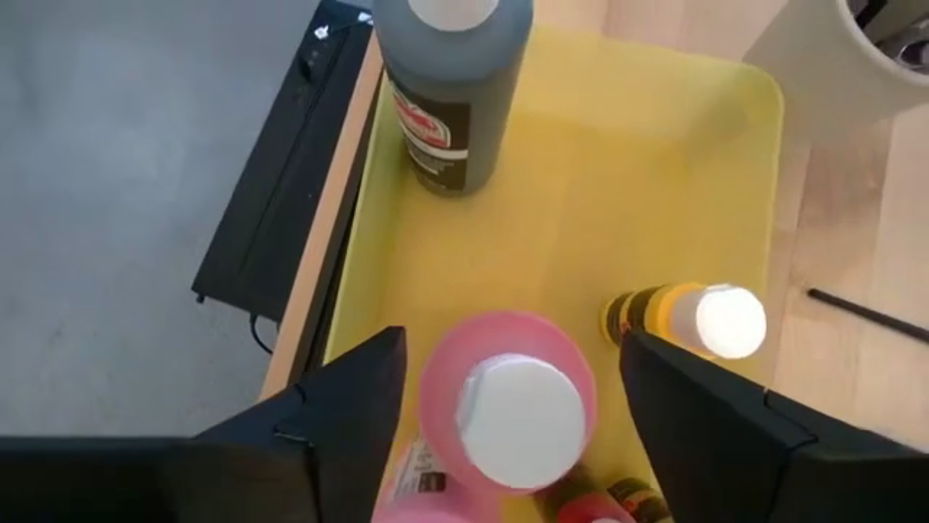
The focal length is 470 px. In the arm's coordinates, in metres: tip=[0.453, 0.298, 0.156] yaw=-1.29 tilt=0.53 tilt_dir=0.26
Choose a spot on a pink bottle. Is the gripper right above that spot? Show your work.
Pink bottle: pixel (501, 414)
Spot straight below the gripper: (512, 348)
Offset right in the picture ≈ -0.003 m
Offset up in the picture ≈ -0.014 m
Picture right, in the arm's axes = (cos(yaw), sin(yaw)) = (cos(-1.29), sin(-1.29)) = (0.277, -0.961)
Picture up, in the arm's axes = (-sin(yaw), cos(yaw)) = (0.961, 0.277)
Move = offset right × picture right + offset up × picture up = -0.003 × (0.277, -0.961) + (-0.014) × (0.961, 0.277) = (-0.014, -0.001) m
New position = tip + move = (0.453, 0.298) + (-0.014, -0.001) = (0.439, 0.297) m
Distance to move = √((-0.014)² + (-0.001)²) = 0.014 m
Lined up (within 0.02 m)? 0.014 < 0.02, so yes
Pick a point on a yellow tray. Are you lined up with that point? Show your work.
Yellow tray: pixel (624, 191)
Spot straight below the gripper: (512, 348)
Offset right in the picture ≈ 0.083 m
Offset up in the picture ≈ 0.093 m
Picture right, in the arm's axes = (cos(yaw), sin(yaw)) = (cos(-1.29), sin(-1.29)) = (0.277, -0.961)
Picture up, in the arm's axes = (-sin(yaw), cos(yaw)) = (0.961, 0.277)
Move = offset right × picture right + offset up × picture up = 0.083 × (0.277, -0.961) + 0.093 × (0.961, 0.277) = (0.112, -0.054) m
New position = tip + move = (0.453, 0.298) + (0.112, -0.054) = (0.565, 0.244) m
Distance to move = √(0.112² + (-0.054)²) = 0.124 m
Lined up (within 0.02 m)? 0.124 ≥ 0.02, so no
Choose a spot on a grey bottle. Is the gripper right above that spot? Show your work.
Grey bottle: pixel (452, 79)
Spot straight below the gripper: (512, 348)
Offset right in the picture ≈ -0.015 m
Offset up in the picture ≈ 0.080 m
Picture right, in the arm's axes = (cos(yaw), sin(yaw)) = (cos(-1.29), sin(-1.29)) = (0.277, -0.961)
Picture up, in the arm's axes = (-sin(yaw), cos(yaw)) = (0.961, 0.277)
Move = offset right × picture right + offset up × picture up = -0.015 × (0.277, -0.961) + 0.080 × (0.961, 0.277) = (0.073, 0.037) m
New position = tip + move = (0.453, 0.298) + (0.073, 0.037) = (0.526, 0.335) m
Distance to move = √(0.073² + 0.037²) = 0.082 m
Lined up (within 0.02 m)? 0.082 ≥ 0.02, so no
